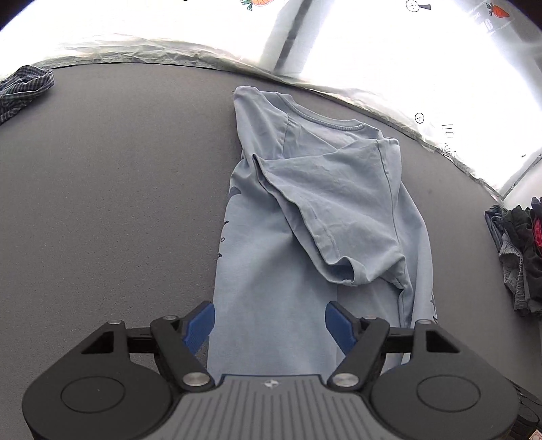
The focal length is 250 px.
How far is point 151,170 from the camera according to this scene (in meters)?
0.253

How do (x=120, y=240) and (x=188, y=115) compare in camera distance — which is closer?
(x=120, y=240)

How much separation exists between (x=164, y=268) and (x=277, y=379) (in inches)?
6.98

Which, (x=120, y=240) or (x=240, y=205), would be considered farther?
(x=240, y=205)

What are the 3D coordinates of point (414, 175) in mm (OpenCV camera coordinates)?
(284, -141, 425)

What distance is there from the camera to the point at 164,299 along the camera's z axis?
19.8 cm

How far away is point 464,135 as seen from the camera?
0.488 m

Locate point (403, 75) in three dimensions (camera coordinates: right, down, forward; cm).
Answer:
(28.4, -36.4, 38.8)

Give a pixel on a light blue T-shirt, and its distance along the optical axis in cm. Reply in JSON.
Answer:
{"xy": [305, 210], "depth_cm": 24.1}

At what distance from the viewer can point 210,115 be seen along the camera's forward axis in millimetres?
324

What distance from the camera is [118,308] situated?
18.1 cm

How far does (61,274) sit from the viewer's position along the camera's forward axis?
17.3 centimetres

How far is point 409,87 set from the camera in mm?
418

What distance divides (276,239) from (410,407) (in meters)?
0.199

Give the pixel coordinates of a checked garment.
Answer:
(24, 88)

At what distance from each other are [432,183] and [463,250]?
159mm

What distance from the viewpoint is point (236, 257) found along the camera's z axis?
0.726 ft

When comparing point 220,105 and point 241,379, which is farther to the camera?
point 220,105

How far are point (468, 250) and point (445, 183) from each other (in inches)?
7.08

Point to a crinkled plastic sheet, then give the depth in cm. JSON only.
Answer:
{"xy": [169, 50], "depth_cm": 36.6}
